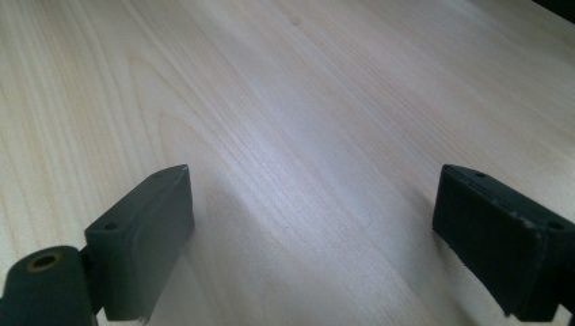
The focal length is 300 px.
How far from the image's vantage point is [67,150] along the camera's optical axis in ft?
0.38

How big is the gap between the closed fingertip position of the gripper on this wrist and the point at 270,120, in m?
0.03

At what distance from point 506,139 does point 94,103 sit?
0.568ft

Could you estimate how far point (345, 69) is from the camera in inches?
5.34

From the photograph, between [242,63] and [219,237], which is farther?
[242,63]

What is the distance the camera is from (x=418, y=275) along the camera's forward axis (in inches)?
3.68

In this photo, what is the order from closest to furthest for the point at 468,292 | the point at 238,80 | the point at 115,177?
1. the point at 468,292
2. the point at 115,177
3. the point at 238,80

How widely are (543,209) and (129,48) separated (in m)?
0.17

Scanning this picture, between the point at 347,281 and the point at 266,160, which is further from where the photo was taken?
the point at 266,160

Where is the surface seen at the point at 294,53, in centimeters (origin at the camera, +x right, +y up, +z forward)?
(0.4, 5.2, 14.1)

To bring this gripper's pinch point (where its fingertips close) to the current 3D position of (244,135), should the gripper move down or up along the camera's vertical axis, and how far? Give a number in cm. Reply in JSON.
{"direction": "up", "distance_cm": 1.8}

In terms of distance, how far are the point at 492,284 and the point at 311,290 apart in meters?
0.05

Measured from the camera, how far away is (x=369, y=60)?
13.9 centimetres

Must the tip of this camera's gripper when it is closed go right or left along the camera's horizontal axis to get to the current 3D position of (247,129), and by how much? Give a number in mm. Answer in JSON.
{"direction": "left", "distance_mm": 25}

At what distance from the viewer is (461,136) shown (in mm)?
118

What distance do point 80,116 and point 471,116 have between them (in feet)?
0.54

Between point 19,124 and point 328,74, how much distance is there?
0.13 metres

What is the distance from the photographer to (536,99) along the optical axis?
0.414 ft

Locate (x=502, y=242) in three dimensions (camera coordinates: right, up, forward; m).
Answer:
(0.047, -0.018, 0.064)

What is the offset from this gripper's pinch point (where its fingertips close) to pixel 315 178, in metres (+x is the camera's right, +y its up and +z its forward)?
(0.002, 0.001, -0.002)

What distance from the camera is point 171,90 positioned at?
0.13 metres

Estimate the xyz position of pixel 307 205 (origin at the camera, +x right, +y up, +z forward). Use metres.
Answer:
(0.007, -0.015, 0.105)

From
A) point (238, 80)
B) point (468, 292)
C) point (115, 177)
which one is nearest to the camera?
point (468, 292)

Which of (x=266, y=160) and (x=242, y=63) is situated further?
(x=242, y=63)

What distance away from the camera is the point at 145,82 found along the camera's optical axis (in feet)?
0.44

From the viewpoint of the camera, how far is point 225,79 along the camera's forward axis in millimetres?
134
